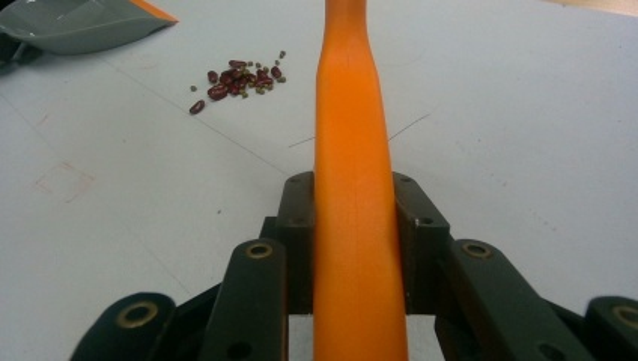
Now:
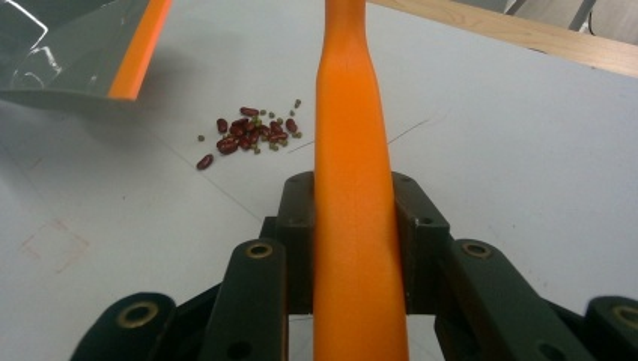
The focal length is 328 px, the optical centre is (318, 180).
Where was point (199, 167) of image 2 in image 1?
[192, 112]
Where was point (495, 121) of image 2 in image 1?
[467, 58]
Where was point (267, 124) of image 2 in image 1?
[253, 72]
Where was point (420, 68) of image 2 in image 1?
[398, 17]
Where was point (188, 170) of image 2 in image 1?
[182, 115]
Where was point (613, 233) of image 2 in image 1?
[568, 143]
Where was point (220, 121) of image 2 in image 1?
[210, 72]
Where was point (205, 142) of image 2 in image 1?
[197, 91]
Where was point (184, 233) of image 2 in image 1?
[180, 165]
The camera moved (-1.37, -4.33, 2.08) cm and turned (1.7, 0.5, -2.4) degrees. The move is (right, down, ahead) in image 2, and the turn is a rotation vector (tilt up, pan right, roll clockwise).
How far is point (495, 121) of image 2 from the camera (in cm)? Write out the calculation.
Same point in image 1: (467, 58)
Lens distortion: small
With the camera's turn undone = (467, 58) rotated by (-1.7, -0.5, 2.4) degrees = (467, 76)
Disparity in y = 76 − 121 = -45 px
Pixels from centre = 76 − 180 = -104 px
Depth = (focal length × move down − pixels from centre × move ahead) / disparity = (328 × (-4.33) − (-104) × 2.08) / (-45) = (-1420.24 − (-216.32)) / (-45) = -1203.92 / (-45) = 26.8 cm
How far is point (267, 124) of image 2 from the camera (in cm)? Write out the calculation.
Same point in image 1: (253, 72)
Lens distortion: small
With the camera's turn undone = (253, 72) rotated by (-1.7, -0.5, 2.4) degrees = (255, 80)
Disparity in y = 80 − 124 = -44 px
Pixels from centre = 80 − 180 = -100 px
Depth = (focal length × move down − pixels from centre × move ahead) / disparity = (328 × (-4.33) − (-100) × 2.08) / (-44) = (-1420.24 − (-208)) / (-44) = -1212.24 / (-44) = 27.6 cm
